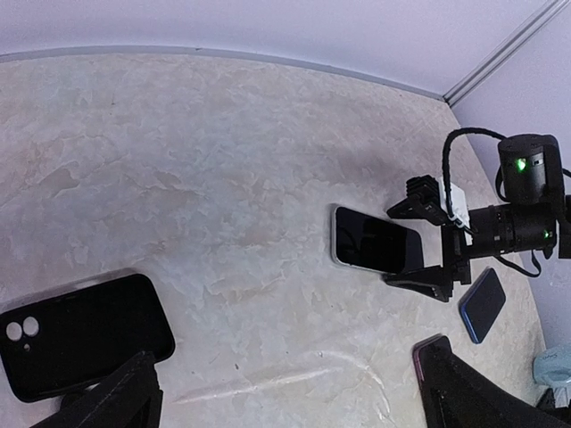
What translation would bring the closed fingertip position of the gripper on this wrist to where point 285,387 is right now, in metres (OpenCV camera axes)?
(-0.002, 0.108, 0.167)

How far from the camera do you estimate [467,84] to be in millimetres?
679

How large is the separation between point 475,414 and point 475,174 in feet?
2.153

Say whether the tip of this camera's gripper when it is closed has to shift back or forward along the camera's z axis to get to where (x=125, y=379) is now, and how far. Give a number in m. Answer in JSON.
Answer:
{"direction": "back", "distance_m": 0.020}

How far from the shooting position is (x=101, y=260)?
0.788 ft

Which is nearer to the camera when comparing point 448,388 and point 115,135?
point 448,388

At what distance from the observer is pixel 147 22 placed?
0.351 meters

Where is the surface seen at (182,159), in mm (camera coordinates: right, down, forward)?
(-109, -58, 316)

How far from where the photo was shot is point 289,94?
0.432 m

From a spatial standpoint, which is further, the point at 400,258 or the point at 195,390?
the point at 400,258

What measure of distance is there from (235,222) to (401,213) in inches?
8.24

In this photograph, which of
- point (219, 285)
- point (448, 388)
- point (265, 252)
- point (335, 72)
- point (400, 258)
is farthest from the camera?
point (335, 72)

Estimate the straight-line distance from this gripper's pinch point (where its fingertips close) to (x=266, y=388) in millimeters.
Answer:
192

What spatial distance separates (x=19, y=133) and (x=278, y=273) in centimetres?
31.9

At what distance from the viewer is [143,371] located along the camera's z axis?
0.086 metres

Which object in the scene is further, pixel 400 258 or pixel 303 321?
pixel 400 258

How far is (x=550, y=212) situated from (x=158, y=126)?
442 millimetres

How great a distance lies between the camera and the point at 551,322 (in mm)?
534

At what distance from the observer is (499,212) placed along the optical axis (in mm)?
291

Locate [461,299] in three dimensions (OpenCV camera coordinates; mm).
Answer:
(262, 126, 410)

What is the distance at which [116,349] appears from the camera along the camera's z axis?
0.698ft

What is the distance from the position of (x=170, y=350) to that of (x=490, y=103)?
0.841m

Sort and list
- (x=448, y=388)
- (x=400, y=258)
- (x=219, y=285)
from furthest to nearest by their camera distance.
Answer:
(x=400, y=258) > (x=219, y=285) > (x=448, y=388)

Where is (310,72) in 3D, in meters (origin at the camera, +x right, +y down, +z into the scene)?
(0.040, -0.231, 0.478)

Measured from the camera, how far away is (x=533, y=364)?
439mm

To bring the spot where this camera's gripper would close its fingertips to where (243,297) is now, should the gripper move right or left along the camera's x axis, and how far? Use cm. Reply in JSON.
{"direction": "left", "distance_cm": 4.1}

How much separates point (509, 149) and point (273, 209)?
25.7cm
